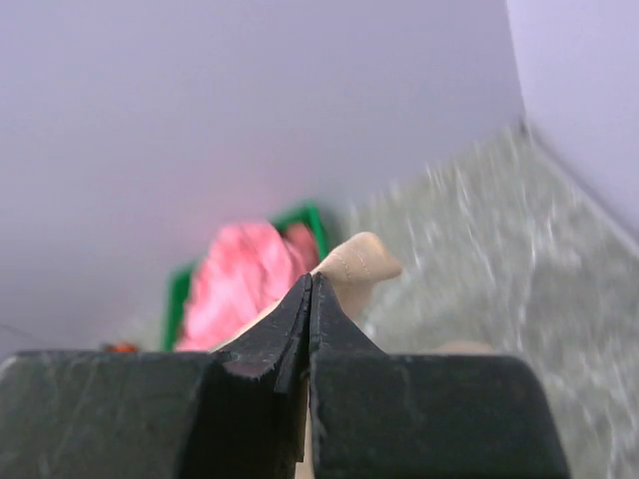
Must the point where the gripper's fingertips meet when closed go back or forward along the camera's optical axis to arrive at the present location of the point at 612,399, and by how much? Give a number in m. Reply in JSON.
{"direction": "forward", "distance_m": 0.276}

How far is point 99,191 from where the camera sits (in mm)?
688

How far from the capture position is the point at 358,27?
0.567 metres

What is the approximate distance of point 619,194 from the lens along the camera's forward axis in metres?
0.527

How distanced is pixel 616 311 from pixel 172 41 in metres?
0.676

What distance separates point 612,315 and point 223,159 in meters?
0.615

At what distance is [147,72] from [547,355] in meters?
0.662

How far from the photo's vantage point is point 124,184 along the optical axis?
68.6cm

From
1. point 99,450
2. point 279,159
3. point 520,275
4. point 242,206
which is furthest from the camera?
point 242,206

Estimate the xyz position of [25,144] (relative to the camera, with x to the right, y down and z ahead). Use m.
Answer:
(-0.473, -0.146, 0.607)

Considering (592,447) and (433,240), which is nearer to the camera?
(592,447)

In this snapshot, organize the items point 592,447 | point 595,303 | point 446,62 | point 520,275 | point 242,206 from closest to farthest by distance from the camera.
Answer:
point 592,447, point 595,303, point 520,275, point 446,62, point 242,206

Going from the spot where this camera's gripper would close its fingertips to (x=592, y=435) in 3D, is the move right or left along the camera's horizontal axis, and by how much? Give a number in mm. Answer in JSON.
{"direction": "right", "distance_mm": 289}

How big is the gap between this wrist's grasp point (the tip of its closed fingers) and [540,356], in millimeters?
447

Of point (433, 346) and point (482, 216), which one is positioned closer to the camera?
point (433, 346)

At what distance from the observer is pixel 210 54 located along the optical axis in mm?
560

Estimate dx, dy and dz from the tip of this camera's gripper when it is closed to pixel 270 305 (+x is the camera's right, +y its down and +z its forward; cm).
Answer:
(-9.8, 10.4, 55.6)

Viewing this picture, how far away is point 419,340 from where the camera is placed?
56.7cm

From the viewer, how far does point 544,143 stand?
0.678 metres

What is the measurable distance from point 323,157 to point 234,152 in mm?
160

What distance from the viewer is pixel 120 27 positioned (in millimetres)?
518

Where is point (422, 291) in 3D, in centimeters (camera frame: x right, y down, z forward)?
(14.8, 8.5, 61.0)

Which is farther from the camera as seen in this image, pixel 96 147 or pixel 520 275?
pixel 96 147

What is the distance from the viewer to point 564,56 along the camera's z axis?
497 mm

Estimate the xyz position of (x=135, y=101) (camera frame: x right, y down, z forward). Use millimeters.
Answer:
(-291, -206, 589)

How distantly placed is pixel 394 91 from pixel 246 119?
0.249m

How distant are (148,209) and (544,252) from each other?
26.48 inches
